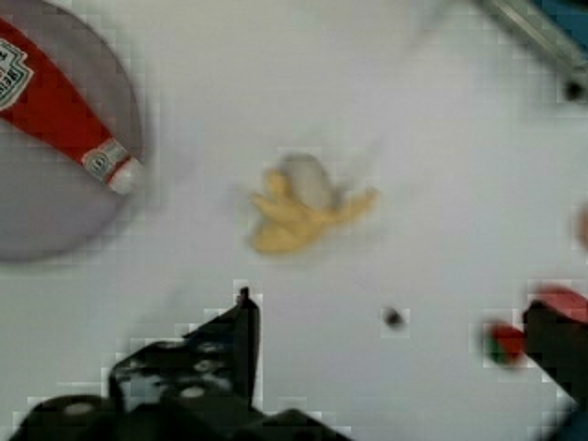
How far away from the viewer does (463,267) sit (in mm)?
538

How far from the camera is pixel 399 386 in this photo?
529mm

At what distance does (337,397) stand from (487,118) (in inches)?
11.88

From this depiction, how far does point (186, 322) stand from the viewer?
528 millimetres

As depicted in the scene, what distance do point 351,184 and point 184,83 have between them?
0.189 metres

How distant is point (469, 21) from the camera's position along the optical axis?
0.558 m

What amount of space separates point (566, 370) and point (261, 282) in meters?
0.396

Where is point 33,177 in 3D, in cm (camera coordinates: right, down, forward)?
(-22.9, -3.8, 49.3)

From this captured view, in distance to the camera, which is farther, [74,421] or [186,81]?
[186,81]

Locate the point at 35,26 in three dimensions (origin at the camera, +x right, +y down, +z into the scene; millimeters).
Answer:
(-221, -166, 477)

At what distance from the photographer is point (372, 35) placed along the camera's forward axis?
0.559 meters

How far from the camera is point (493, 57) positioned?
1.819ft

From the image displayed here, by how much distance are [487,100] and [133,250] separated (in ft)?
1.211

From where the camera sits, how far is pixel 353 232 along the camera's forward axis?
1.769 feet

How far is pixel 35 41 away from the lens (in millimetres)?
477

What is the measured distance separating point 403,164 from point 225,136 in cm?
17.4

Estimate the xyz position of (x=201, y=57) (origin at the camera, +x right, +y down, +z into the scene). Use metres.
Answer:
(-0.091, -0.159, 0.549)

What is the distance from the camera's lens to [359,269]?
537mm

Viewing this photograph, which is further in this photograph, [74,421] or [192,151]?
[192,151]

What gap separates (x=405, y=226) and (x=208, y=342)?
43.2 centimetres

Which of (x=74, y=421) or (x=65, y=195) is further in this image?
(x=65, y=195)
